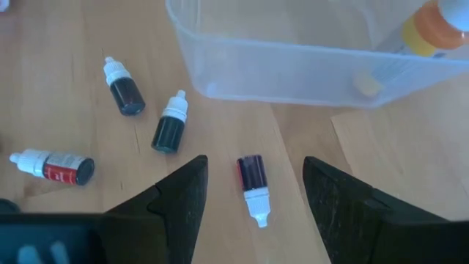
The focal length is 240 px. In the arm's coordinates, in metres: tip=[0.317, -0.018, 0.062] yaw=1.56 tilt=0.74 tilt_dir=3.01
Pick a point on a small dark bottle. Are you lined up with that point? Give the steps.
Small dark bottle: at (124, 90)
Going straight down, the gripper lands at: (238, 192)
Offset right in the image: about -0.086 m
Offset up in the image: about 0.069 m
Image right, in the arm's axes = (cos(yaw), sin(yaw)) = (cos(1.56), sin(1.56)) = (0.011, 1.000)
Image up, in the arm's axes = (-sin(yaw), cos(yaw)) = (-1.000, 0.011)
Move = offset right * image right + offset up * image up = -0.086 * (0.011, 1.000) + 0.069 * (-1.000, 0.011) = (-0.070, -0.085) m
Target = tip + move = (0.317, -0.018) + (-0.070, -0.085) = (0.247, -0.103) m
Distance to move = sqrt((-0.070)^2 + (-0.085)^2) = 0.110 m
Lined up (within 0.02 m)? 0.110 >= 0.02, so no
